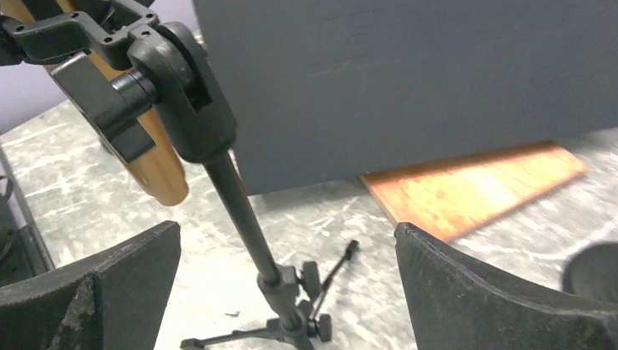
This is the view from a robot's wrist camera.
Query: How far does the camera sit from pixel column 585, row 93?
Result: Measured from the camera, pixel column 585, row 93 is 39.5 centimeters away.
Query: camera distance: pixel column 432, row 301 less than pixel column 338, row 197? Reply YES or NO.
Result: YES.
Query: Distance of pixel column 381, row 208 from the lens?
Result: Pixel column 381, row 208 sits 41.4 centimeters from the camera.
